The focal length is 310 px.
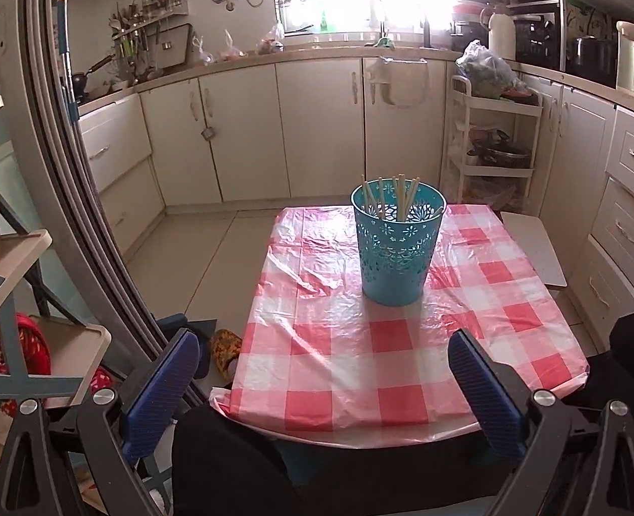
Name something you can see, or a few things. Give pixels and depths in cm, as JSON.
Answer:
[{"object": "red-and-white checked tablecloth", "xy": [324, 370], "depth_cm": 37.7}, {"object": "teal perforated holder", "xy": [397, 244], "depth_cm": 38.0}]

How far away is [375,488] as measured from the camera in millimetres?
579

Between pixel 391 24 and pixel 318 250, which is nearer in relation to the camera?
pixel 318 250

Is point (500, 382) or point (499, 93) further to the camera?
point (499, 93)

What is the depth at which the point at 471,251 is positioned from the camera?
544 millimetres

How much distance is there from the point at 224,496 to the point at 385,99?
1353mm

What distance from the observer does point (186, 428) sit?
12.00 inches

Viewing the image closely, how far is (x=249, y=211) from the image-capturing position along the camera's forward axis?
1.61 m

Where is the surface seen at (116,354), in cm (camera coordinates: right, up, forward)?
(-38.2, -18.7, 48.0)

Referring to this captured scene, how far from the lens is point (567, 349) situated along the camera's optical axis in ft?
1.07

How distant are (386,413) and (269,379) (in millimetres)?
150

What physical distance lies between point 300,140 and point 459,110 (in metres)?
0.71

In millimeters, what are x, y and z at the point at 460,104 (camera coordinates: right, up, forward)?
(561, 595, 1010)

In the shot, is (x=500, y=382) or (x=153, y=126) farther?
(x=153, y=126)

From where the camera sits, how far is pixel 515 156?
1006mm

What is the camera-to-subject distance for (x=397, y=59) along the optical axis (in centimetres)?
101.3

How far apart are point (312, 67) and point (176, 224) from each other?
1068mm

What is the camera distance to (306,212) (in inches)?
27.35
